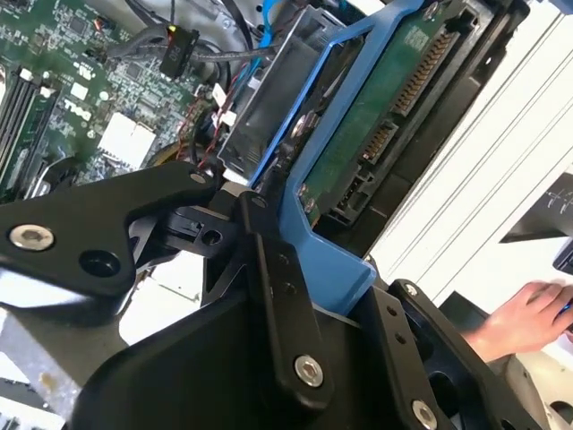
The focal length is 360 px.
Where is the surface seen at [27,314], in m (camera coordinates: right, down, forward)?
(-0.045, 0.018, 0.061)

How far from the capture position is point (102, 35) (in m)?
0.339

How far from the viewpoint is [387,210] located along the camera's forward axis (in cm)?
11.9

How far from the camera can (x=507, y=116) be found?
420 millimetres

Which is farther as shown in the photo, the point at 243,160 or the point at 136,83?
the point at 136,83

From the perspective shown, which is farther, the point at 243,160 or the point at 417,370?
the point at 243,160

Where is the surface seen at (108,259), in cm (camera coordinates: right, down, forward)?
(-3.5, 0.9, 7.0)

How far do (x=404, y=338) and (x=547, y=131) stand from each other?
46.5 centimetres

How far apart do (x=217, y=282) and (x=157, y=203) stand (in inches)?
1.17

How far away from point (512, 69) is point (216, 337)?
46.7 centimetres

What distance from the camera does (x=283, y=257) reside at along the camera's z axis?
0.309ft

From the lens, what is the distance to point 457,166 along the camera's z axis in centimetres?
44.2

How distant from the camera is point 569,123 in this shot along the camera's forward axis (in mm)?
428

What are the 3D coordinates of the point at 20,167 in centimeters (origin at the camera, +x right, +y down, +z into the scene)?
(-28.1, -4.9, 37.2)

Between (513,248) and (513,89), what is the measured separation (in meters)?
0.341

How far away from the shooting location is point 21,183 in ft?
1.257

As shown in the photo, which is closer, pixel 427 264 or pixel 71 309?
pixel 71 309

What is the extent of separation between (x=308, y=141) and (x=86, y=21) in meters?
0.310

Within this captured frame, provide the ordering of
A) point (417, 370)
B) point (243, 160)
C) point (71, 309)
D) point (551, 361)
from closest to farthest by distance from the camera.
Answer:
point (71, 309), point (417, 370), point (243, 160), point (551, 361)

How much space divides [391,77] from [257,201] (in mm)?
61

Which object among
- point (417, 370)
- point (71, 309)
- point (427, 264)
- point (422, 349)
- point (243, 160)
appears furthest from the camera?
point (427, 264)

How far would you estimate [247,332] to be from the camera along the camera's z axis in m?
0.076

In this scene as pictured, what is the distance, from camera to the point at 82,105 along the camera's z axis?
36.0cm
